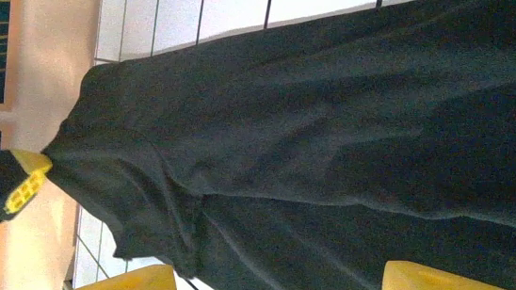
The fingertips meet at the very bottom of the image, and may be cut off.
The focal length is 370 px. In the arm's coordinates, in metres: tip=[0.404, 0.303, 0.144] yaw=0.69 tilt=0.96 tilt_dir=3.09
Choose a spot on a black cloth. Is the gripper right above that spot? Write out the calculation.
Black cloth: at (282, 160)
Going straight down, the gripper lands at: (465, 236)
Gap right in the picture ≈ -0.111 m
Gap up in the picture ≈ 0.045 m
Picture right, in the arm's axes = (cos(yaw), sin(yaw)) = (cos(0.69), sin(0.69)) = (0.771, 0.637)
Picture up, in the arm's axes = (-sin(yaw), cos(yaw)) = (-0.637, 0.771)
Move = gap right × picture right + gap up × picture up = -0.111 × (0.771, 0.637) + 0.045 × (-0.637, 0.771) = (-0.114, -0.036) m
Target = tip + move = (0.404, 0.303) + (-0.114, -0.036) = (0.290, 0.267) m
Length of the move = √((-0.114)² + (-0.036)²) = 0.120 m
Lined up (within 0.02 m)? 0.120 ≥ 0.02, so no
